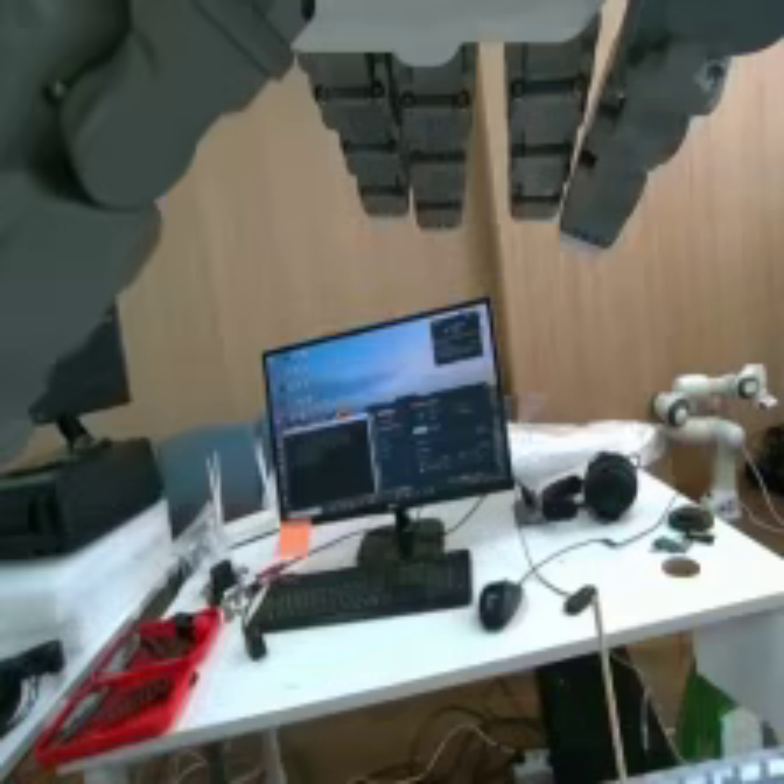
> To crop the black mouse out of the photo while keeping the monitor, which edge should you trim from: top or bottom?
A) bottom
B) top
A) bottom
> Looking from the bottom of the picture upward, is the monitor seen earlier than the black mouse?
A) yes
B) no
B) no
